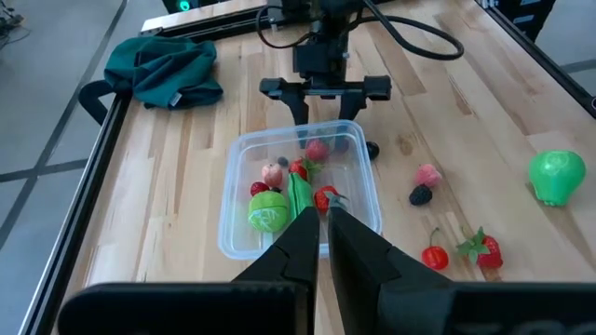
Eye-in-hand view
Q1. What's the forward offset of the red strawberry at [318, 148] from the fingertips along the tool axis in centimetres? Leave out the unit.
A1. 32.3

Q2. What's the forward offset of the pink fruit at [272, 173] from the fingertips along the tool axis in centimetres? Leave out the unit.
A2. 29.5

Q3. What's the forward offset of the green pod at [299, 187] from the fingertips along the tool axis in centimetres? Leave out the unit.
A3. 26.6

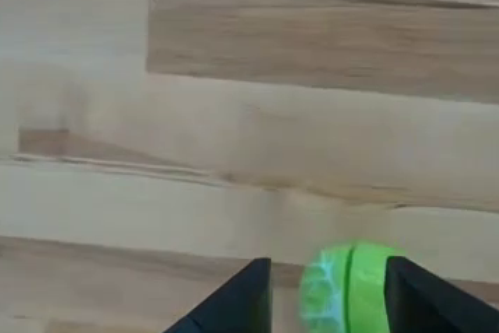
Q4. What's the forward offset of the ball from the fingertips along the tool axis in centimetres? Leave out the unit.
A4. 6.9

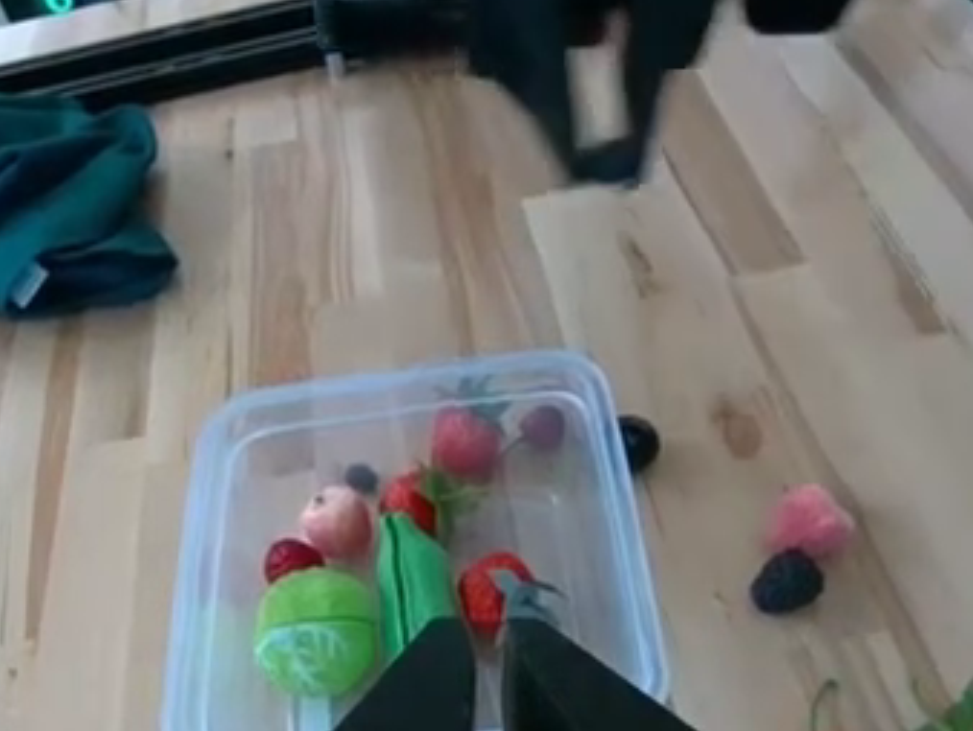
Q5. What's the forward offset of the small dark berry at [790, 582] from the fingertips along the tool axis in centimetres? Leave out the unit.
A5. 23.9

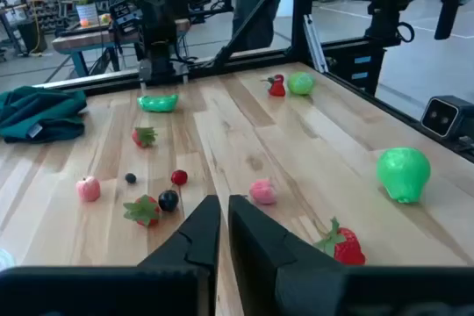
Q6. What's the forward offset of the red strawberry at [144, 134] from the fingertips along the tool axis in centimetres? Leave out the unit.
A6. 36.6

